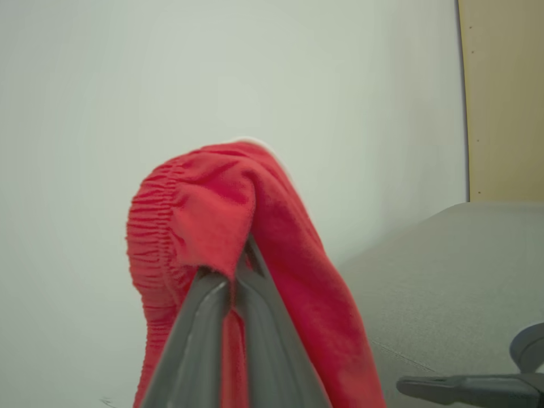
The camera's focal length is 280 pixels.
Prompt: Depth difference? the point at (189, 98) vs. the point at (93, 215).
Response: 9.8 cm.

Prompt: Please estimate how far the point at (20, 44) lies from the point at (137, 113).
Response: 18.1 cm.

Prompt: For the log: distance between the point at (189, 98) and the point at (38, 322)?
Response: 45.6 cm.

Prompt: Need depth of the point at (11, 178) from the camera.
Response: 34.2 cm.

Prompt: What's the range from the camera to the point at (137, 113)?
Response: 44.9 cm.

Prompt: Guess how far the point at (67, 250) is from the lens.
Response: 38.9 cm.

